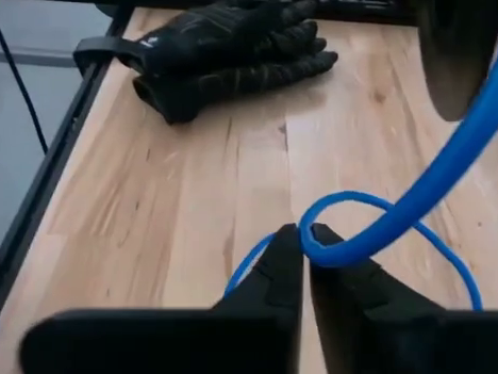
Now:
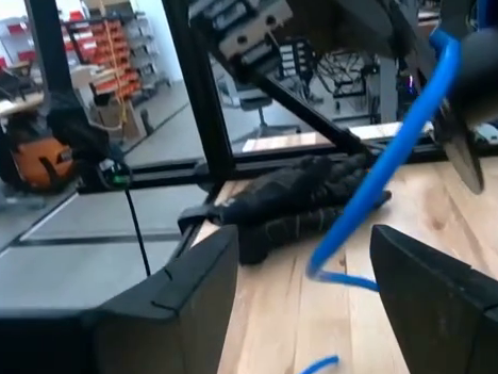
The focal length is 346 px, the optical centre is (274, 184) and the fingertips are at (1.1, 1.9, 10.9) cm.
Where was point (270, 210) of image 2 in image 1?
[205, 59]
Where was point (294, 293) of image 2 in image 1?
[231, 160]
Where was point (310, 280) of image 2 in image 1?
[247, 147]
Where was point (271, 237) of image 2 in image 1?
[205, 93]
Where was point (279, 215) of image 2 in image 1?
[215, 67]
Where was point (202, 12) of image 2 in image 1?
out of view
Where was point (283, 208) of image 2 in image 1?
[220, 58]
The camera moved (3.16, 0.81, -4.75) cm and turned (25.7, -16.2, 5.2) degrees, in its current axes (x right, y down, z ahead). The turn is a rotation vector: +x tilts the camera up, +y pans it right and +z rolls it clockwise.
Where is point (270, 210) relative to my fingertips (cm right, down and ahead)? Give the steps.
In image 1: (205, 59)
Lens distortion: small
Without the rotation = (205, 59) rotated by (-25.7, 16.2, -5.2) degrees = (303, 223)
Shift in x = 303 - 270 = 33 px
Pixels from centre = 303 - 274 = 29 px
Depth = (focal length * move right - pixels from centre * move ahead) / shift = (346 * 3.16 - 29 * (-4.75)) / 33 = (1093.36 - (-137.75)) / 33 = 1231.11 / 33 = 37.3 cm
Right of the camera = (x - centre x) * depth / focal length = (270 - 274) * 37.3 / 346 = -0.4 cm
Down from the camera = (y - centre y) * depth / focal length = (210 - 184) * 37.3 / 346 = 2.8 cm
From the fingertips = (right, down, depth) - fingertips = (-0.4, 2.8, 37.3) - (1.1, 1.9, 10.9) = (-1.5, 0.9, 26.4) cm
Would the fingertips close on that exact spot? no
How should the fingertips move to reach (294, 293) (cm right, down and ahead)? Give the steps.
In image 1: (231, 160)
Lens distortion: small
Without the rotation = (231, 160) rotated by (-25.7, 16.2, -5.2) degrees = (337, 323)
Shift in x = 337 - 294 = 43 px
Pixels from centre = 337 - 274 = 63 px
Depth = (focal length * move right - pixels from centre * move ahead) / shift = (346 * 3.16 - 63 * (-4.75)) / 43 = (1093.36 - (-299.25)) / 43 = 1392.61 / 43 = 32.4 cm
Right of the camera = (x - centre x) * depth / focal length = (294 - 274) * 32.4 / 346 = 1.9 cm
Down from the camera = (y - centre y) * depth / focal length = (293 - 184) * 32.4 / 346 = 10.2 cm
From the fingertips = (right, down, depth) - fingertips = (1.9, 10.2, 32.4) - (1.1, 1.9, 10.9) = (0.8, 8.3, 21.5) cm
Would the fingertips close on that exact spot? no
